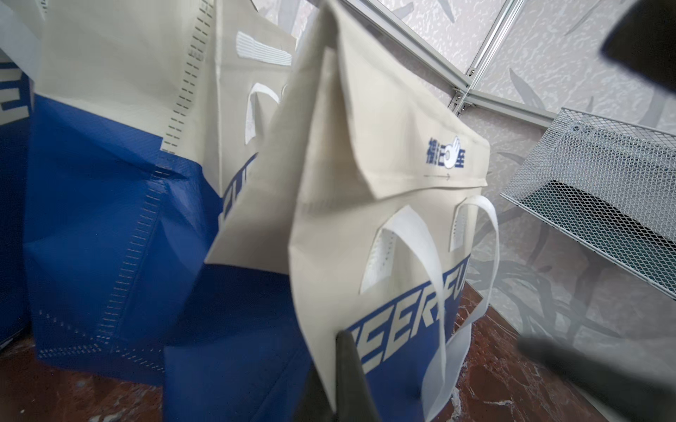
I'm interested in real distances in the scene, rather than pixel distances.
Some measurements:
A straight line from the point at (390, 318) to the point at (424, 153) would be 6.6 centimeters long.
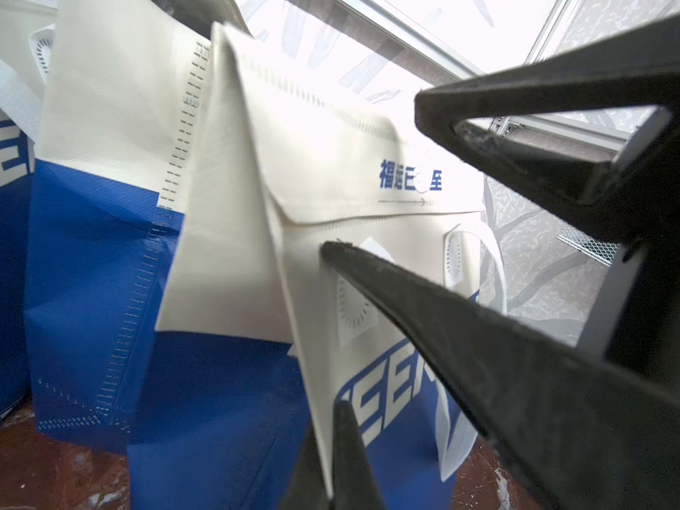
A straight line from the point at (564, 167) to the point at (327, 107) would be 7.8 centimeters long.
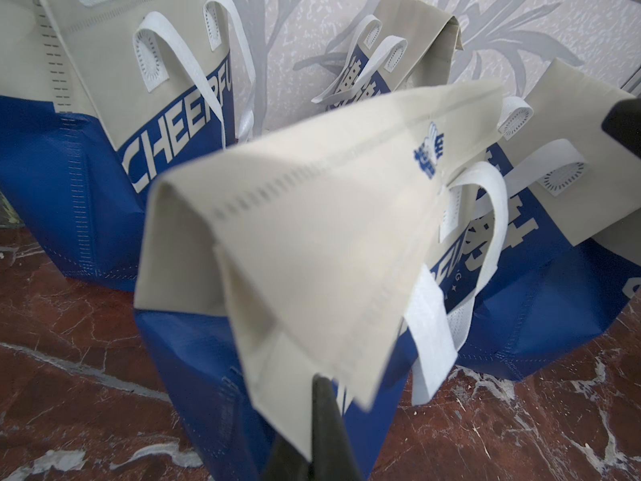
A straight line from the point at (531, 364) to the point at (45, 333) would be 47.8 centimeters long.
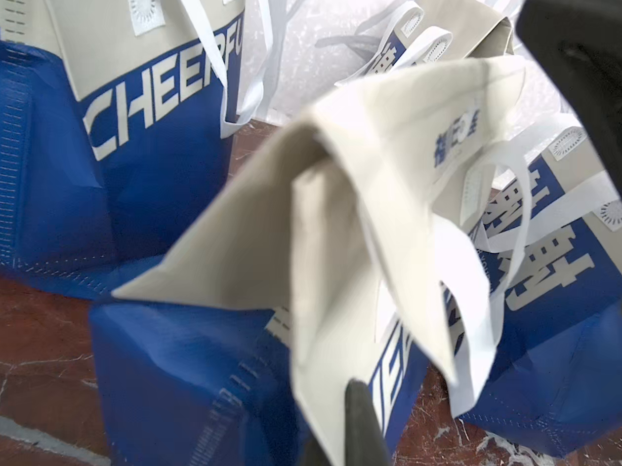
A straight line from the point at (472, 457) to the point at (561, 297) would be 16.0 centimeters long.
